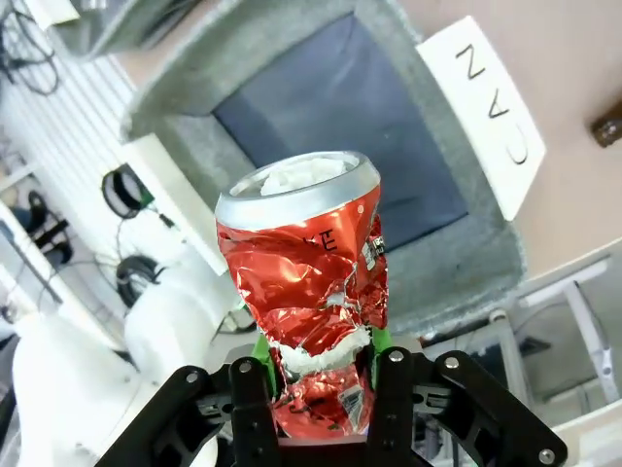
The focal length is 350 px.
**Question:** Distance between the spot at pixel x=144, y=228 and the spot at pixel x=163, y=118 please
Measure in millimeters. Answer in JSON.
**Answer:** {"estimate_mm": 395}

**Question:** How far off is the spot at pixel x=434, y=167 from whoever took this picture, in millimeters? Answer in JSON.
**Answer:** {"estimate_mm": 304}

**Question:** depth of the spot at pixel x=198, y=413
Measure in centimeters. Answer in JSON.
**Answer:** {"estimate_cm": 10.2}

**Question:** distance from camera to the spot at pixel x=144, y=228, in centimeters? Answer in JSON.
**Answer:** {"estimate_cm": 62.9}

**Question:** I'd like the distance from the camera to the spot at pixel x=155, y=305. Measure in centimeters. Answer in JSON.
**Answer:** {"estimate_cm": 39.0}

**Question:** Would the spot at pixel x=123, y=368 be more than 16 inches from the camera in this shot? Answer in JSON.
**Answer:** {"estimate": false}

